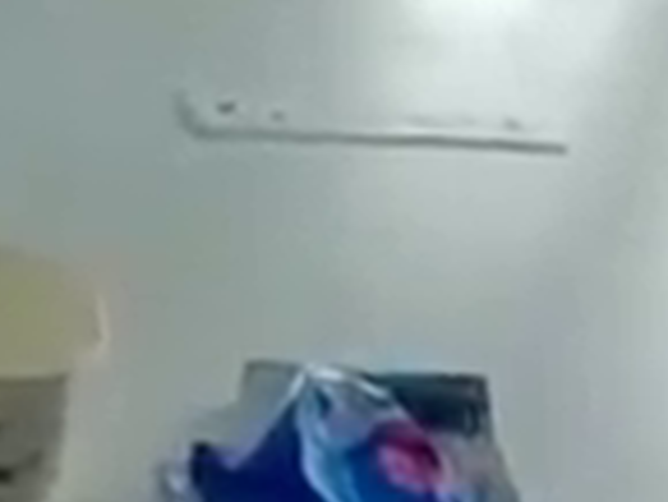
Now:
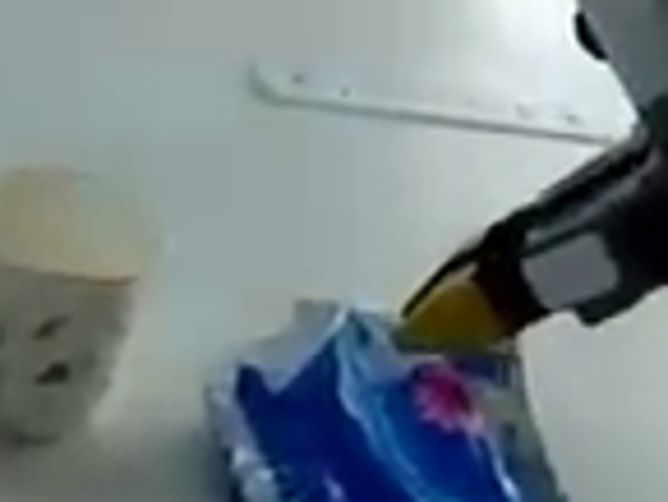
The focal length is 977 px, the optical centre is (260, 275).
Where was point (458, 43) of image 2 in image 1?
[390, 53]
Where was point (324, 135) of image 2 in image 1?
[258, 167]
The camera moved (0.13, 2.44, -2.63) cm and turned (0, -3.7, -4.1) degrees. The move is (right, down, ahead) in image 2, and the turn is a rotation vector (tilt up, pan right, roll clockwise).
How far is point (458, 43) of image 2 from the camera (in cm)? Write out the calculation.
Same point in image 1: (390, 53)
Lens distortion: too large to triangulate
Estimated depth ≈ 81.8 cm
